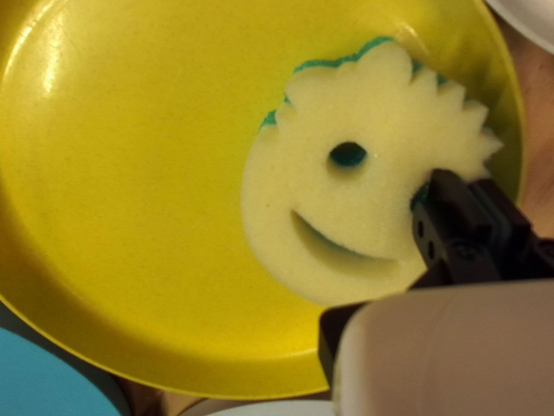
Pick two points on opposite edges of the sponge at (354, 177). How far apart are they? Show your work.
Physical size ≈ 9.7 cm
Endpoints: (284, 285), (426, 67)
Apparent size = √((426 - 284)² + (285 - 67)²) = 260 px
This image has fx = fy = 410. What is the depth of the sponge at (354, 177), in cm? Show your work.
Distance from the camera = focal length × physical size / apparent size = 410 × 9.7 / 260 = 15.3 cm
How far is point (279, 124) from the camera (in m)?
0.145
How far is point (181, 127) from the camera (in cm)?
18.0
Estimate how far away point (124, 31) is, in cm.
16.0
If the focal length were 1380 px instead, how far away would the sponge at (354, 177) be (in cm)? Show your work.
Distance from the camera = focal length × physical size / apparent size = 1380 × 9.7 / 260 = 51.5 cm
